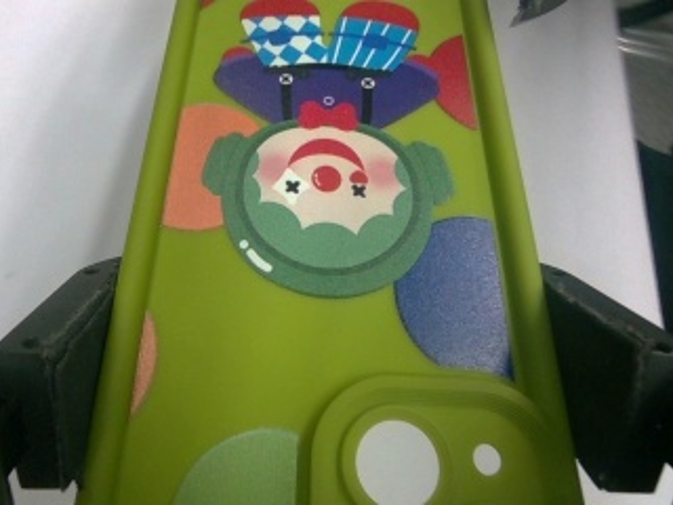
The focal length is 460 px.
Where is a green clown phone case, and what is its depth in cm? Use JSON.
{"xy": [329, 373], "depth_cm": 6.9}
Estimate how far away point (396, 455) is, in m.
0.063
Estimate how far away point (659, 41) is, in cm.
130.8
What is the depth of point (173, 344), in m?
0.072
